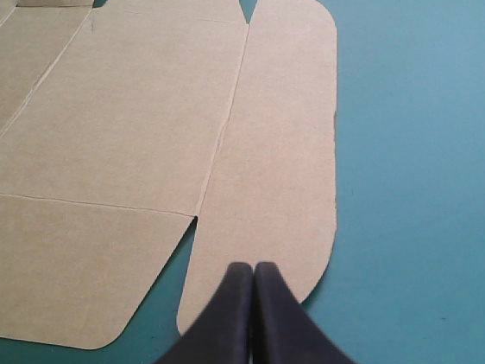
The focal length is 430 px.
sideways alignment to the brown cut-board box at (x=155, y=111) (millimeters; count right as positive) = -83
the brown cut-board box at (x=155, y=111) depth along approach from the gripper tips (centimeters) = 27
